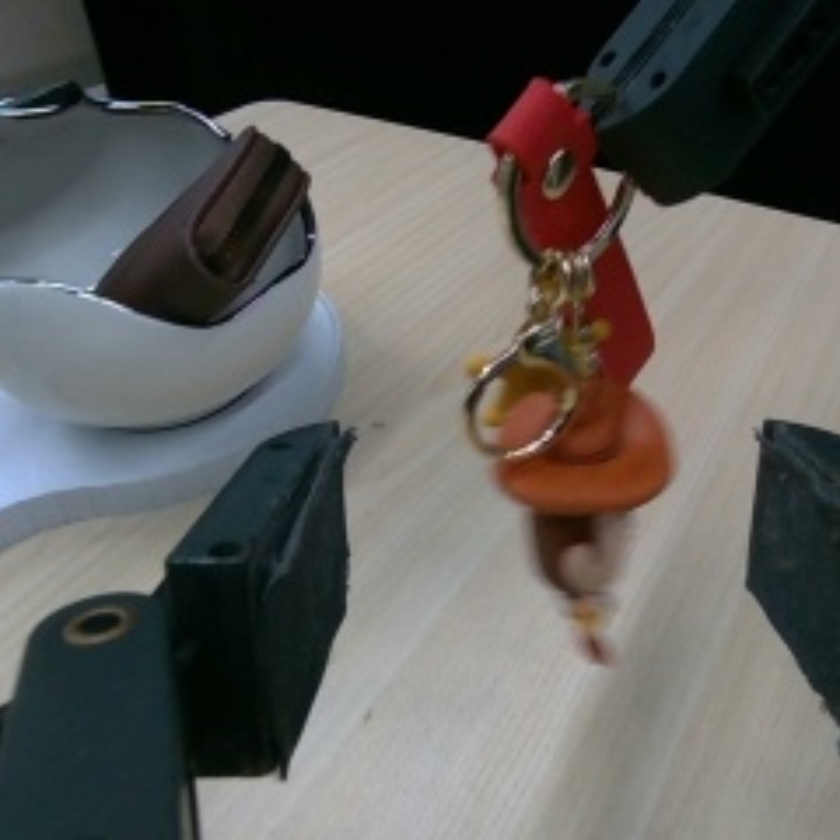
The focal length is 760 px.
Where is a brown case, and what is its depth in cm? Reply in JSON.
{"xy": [183, 278], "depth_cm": 22.7}
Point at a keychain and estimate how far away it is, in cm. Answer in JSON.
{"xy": [565, 425], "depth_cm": 13.8}
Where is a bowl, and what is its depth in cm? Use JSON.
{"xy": [50, 169], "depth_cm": 28.3}
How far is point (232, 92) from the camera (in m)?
1.38
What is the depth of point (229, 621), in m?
0.07
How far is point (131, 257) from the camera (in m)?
0.24
